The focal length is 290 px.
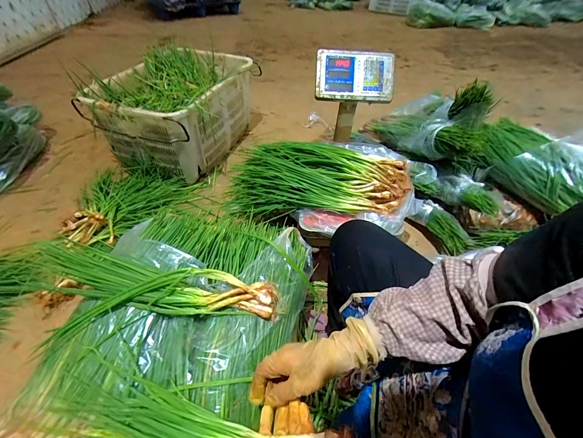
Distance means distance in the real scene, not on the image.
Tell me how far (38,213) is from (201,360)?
1113 millimetres

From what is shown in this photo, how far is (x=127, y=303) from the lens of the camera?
53.1 cm

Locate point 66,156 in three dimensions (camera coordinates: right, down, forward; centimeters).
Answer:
(-110.8, -30.9, 141.2)

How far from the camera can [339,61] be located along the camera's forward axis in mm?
889

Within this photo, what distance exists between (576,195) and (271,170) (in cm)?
90.4

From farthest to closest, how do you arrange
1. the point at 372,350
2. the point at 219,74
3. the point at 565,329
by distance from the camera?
the point at 219,74 → the point at 372,350 → the point at 565,329

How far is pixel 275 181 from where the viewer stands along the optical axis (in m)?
0.845

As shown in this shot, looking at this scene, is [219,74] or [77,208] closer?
[77,208]

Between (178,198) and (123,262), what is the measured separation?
0.639 m

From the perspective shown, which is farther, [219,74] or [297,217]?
[219,74]

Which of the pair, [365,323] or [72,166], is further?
[72,166]

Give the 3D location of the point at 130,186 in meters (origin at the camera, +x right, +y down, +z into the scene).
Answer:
(-0.652, -0.130, 1.162)

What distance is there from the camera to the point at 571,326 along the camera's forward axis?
21.1 cm

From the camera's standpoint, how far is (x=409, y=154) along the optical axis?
111.3cm

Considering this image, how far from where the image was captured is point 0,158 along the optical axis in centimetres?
117.0

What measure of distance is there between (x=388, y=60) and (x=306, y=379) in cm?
89.8

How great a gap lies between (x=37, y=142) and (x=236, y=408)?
5.292 feet

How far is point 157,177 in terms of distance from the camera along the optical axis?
121.2 cm

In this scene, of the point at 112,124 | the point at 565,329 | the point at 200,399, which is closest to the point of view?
the point at 565,329

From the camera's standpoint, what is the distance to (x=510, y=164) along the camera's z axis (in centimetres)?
96.2

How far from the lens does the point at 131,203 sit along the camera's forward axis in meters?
1.081

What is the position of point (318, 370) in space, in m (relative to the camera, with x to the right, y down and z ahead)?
(0.034, 0.190, 0.361)

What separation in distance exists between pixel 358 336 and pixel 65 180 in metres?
1.485
